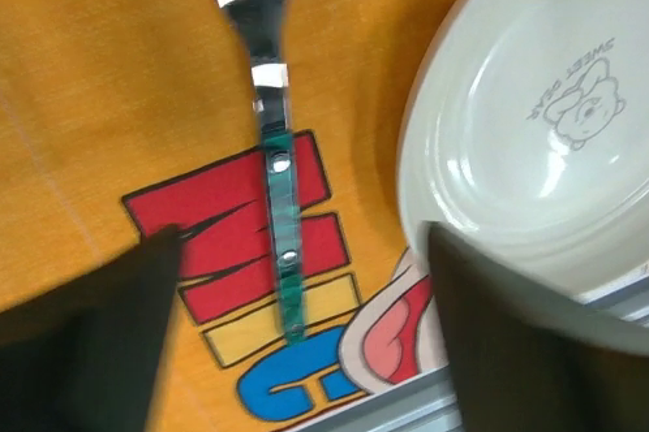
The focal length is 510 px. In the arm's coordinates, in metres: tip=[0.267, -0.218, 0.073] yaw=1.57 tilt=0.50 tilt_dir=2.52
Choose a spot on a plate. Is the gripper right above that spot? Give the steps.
Plate: at (554, 138)
Spot straight below the gripper: (266, 169)
Gap right in the picture ≈ 0.132 m
Gap up in the picture ≈ -0.007 m, ignoring height (the point only appears above the landing spot because of the viewpoint)
Picture right, in the arm's axes = (cos(yaw), sin(yaw)) = (cos(1.57), sin(1.57)) = (0.001, 1.000)
Picture up, in the arm's axes = (-sin(yaw), cos(yaw)) = (-1.000, 0.001)
Move = gap right · picture right + gap up · picture up = 0.132 · (0.001, 1.000) + (-0.007) · (-1.000, 0.001) = (0.007, 0.132) m
Goal = tip + move = (0.267, -0.218) + (0.007, 0.132) = (0.274, -0.086) m
Length of the move = √(0.007² + 0.132²) = 0.132 m
Lined up (within 0.02 m)? 0.132 ≥ 0.02, so no
